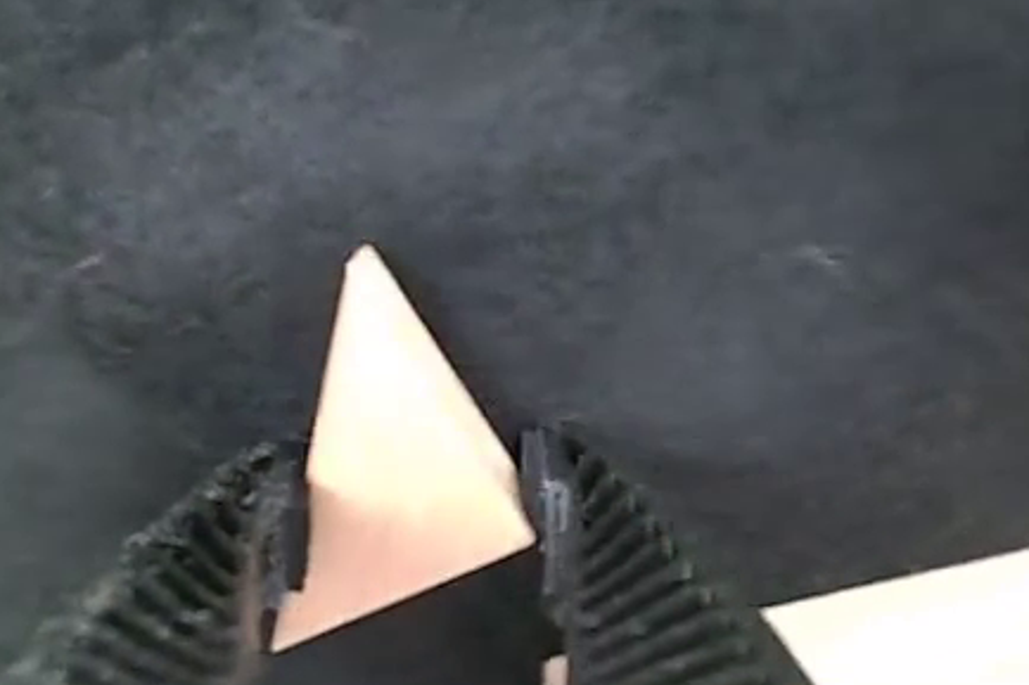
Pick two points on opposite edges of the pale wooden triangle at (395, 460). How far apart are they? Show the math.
Physical span ~ 2.2 cm
Endpoints: (312, 445), (515, 483)
Span in pixels = sqrt((515 - 312)**2 + (483 - 445)**2) = 207 px
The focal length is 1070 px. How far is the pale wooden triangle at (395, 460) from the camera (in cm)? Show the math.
Depth = focal length * physical span / span in pixels = 1070 * 2.2 / 207 = 11.4 cm
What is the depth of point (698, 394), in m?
0.113
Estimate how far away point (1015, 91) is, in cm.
9.9
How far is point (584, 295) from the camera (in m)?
0.108
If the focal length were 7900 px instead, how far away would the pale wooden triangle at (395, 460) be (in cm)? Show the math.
Depth = focal length * physical span / span in pixels = 7900 * 2.2 / 207 = 84.0 cm
